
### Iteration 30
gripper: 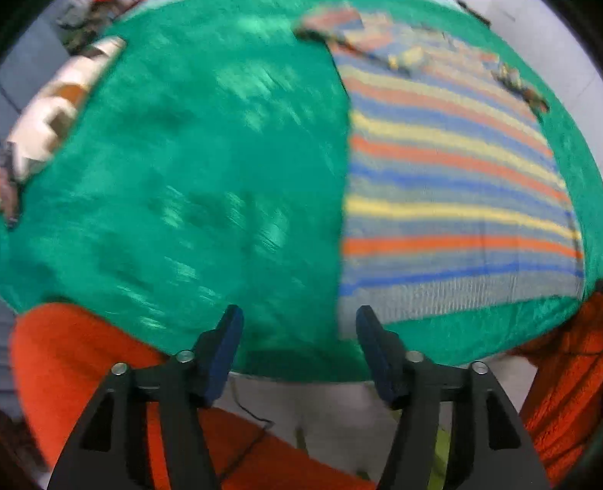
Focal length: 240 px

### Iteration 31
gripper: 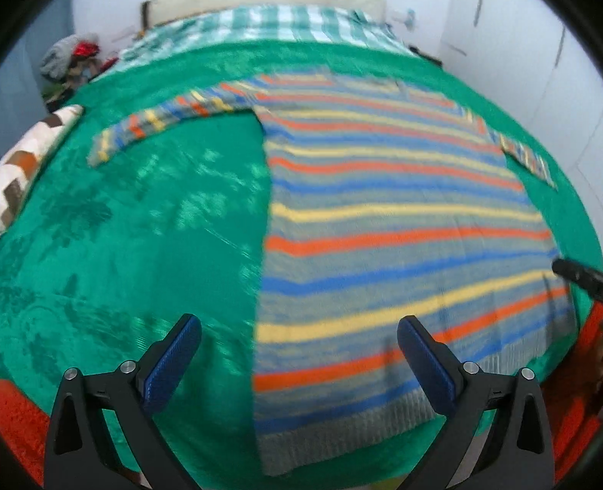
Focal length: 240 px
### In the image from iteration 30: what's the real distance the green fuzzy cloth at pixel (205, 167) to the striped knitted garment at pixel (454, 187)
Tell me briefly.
Estimated: 22.1 cm.


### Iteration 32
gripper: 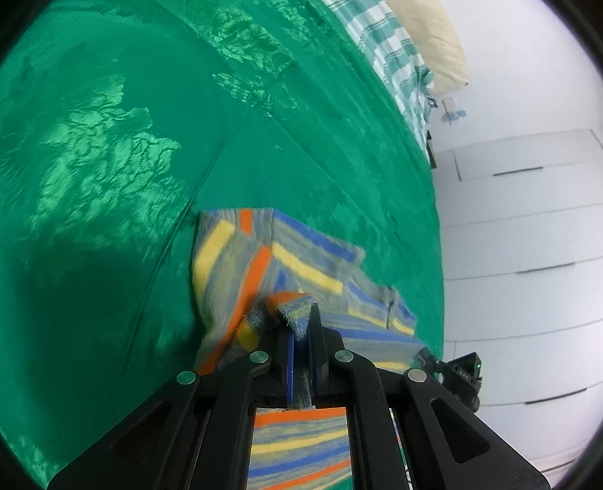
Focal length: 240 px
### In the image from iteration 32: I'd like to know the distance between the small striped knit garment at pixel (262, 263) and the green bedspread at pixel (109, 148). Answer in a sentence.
It comes to 10.9 cm.

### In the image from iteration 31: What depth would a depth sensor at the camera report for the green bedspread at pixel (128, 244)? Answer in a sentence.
The depth is 15.0 cm.

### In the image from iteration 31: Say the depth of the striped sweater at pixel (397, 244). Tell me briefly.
Approximately 16.7 cm.

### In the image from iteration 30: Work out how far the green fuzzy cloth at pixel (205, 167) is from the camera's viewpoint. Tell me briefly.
Roughly 18.1 cm from the viewpoint.

